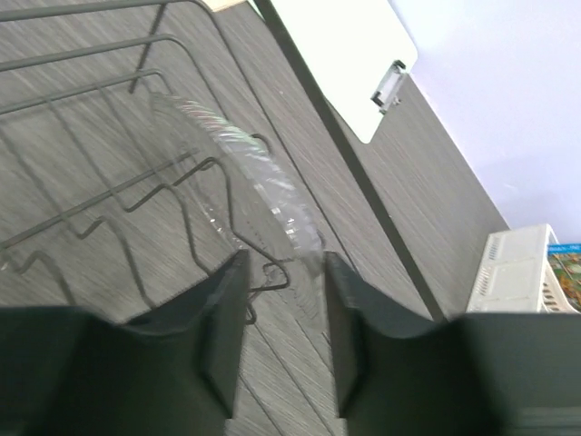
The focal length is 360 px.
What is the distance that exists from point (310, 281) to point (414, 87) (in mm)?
501

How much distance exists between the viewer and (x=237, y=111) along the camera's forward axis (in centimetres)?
31.0

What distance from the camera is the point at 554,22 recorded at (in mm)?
442

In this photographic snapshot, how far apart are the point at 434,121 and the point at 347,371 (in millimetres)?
564

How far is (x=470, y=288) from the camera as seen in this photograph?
0.516 m

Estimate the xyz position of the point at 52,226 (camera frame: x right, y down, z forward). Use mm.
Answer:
(-137, 5, 202)

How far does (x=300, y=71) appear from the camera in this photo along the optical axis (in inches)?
14.34

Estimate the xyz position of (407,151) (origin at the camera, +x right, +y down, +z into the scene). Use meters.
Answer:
(0.158, -0.091, 0.487)

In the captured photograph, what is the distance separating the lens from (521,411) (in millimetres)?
29

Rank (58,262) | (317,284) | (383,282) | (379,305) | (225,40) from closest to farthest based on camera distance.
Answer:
(379,305), (317,284), (58,262), (225,40), (383,282)

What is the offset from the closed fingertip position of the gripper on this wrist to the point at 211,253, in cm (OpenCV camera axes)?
(-5.7, 0.9, 11.3)

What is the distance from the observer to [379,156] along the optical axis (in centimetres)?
43.7

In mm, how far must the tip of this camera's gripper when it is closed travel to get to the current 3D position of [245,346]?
141

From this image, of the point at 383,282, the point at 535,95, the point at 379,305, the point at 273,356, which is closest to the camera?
the point at 379,305

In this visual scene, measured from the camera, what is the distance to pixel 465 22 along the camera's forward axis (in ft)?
1.578

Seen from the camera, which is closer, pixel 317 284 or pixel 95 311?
pixel 317 284

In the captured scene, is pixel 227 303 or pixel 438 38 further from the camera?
pixel 438 38

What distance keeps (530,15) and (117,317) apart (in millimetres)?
567

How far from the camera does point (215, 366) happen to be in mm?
84

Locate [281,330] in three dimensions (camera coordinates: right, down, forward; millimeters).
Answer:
(-8, 91, 287)

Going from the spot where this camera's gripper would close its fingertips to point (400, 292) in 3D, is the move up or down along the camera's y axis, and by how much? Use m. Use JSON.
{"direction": "down", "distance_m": 0.066}

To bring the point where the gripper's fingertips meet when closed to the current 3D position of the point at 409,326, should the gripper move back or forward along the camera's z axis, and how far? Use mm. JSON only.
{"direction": "back", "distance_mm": 78}

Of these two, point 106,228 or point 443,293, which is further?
point 443,293

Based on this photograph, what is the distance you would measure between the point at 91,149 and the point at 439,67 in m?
0.504

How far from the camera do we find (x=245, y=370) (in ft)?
0.847

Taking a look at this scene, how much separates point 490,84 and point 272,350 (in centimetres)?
49.5

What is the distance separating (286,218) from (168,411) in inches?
3.55
